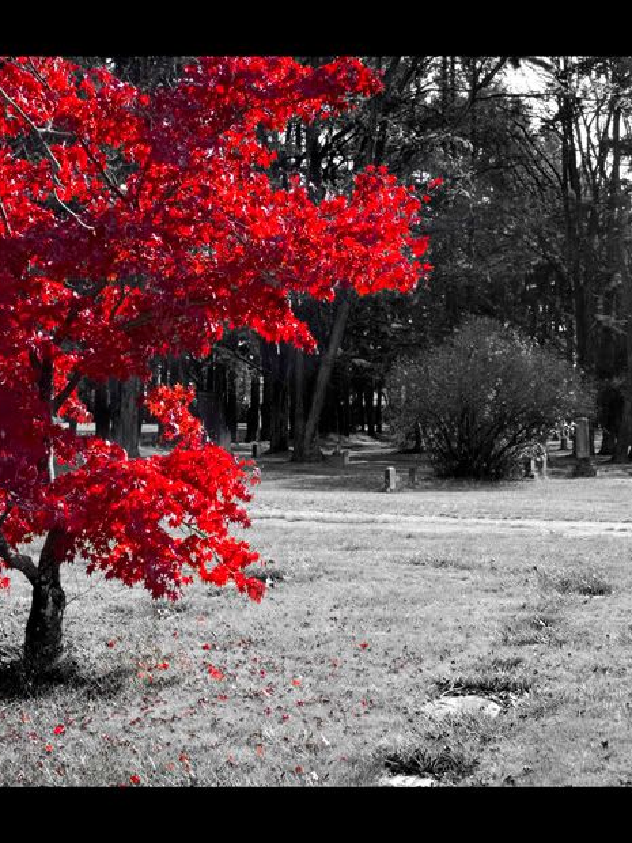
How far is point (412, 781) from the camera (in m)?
4.465
